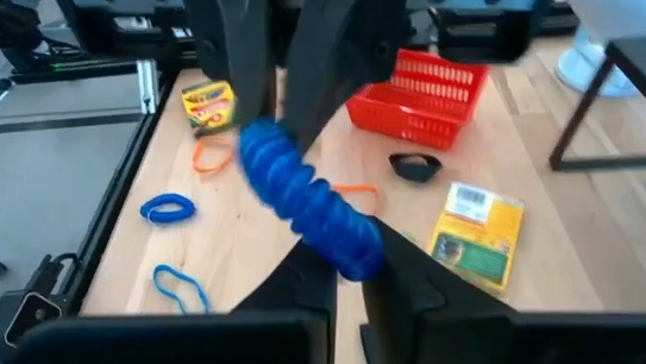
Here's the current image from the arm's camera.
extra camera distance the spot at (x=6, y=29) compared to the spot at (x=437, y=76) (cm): 7.7
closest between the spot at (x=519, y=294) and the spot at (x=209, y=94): spot at (x=519, y=294)
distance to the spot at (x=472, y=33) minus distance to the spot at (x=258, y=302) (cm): 9.6
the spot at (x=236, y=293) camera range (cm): 36.4
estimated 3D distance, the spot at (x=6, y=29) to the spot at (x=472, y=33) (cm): 70.7
